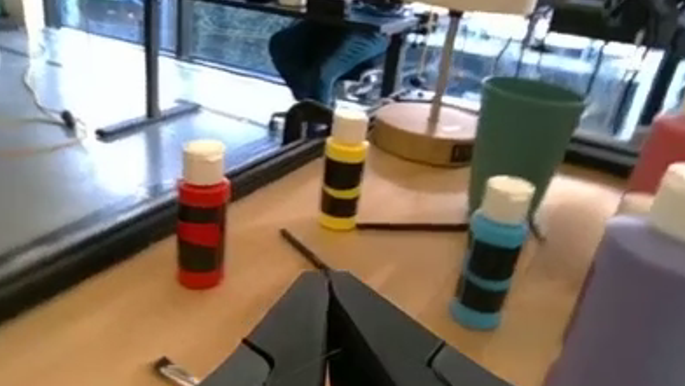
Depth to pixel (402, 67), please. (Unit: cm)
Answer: 243.0 centimetres or so.
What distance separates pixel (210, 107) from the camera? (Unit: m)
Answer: Close to 3.425 metres.
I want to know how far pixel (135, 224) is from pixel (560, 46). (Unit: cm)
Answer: My estimate is 106.3 centimetres.
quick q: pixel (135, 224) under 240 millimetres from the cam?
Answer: no
